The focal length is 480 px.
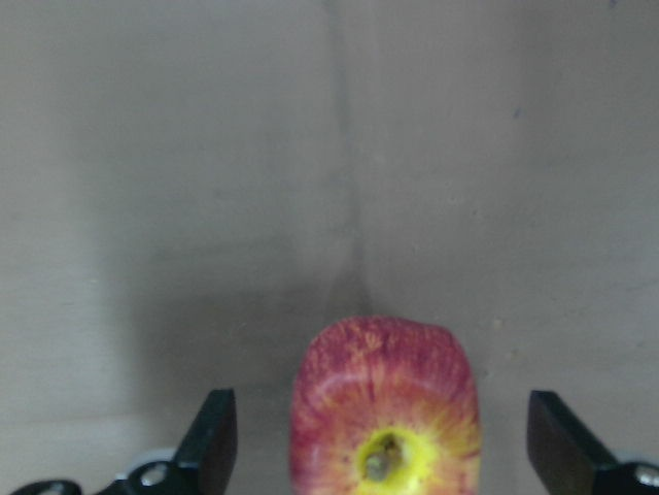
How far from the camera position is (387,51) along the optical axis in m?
0.190

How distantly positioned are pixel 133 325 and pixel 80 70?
0.356 feet

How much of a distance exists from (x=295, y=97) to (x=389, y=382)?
0.382ft

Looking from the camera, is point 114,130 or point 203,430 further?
point 114,130

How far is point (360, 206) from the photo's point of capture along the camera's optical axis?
20.2cm

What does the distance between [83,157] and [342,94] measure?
4.36 inches

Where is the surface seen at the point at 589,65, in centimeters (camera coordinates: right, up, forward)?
(10.0, 7.2, 19.1)

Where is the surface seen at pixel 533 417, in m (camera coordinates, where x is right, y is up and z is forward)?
(0.056, -0.048, 0.137)

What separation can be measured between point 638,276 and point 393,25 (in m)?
0.148

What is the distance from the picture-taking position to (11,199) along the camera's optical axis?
0.671ft

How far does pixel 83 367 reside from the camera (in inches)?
8.55

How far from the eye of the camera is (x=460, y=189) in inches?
7.89

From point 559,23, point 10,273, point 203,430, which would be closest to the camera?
point 203,430

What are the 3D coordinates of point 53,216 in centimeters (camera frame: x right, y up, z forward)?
(-12.2, 1.3, 20.6)

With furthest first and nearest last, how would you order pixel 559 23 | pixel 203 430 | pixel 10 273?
pixel 10 273
pixel 559 23
pixel 203 430

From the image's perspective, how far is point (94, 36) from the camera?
7.52 inches

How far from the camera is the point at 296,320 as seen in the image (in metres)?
0.211

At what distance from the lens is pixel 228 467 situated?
131mm

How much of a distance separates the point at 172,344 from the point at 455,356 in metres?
0.125

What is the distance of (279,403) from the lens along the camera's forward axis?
21.9 centimetres

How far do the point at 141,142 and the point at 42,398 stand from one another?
0.417ft

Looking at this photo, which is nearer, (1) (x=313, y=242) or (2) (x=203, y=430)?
(2) (x=203, y=430)
